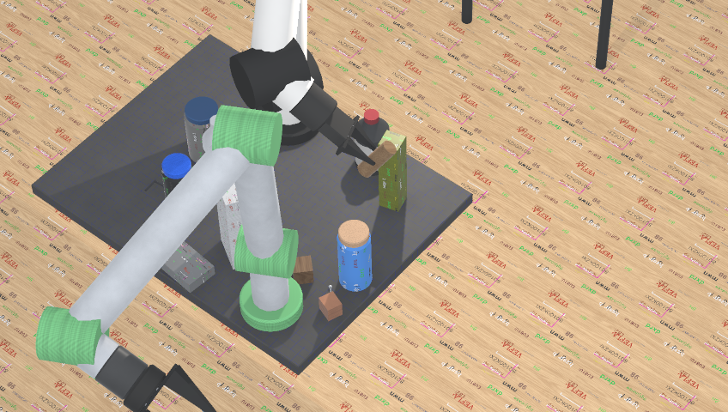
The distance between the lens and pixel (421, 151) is 4.98 metres.
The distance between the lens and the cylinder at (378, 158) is 3.64 metres.
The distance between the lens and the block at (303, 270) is 3.80 metres.
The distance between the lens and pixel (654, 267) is 4.73 metres.
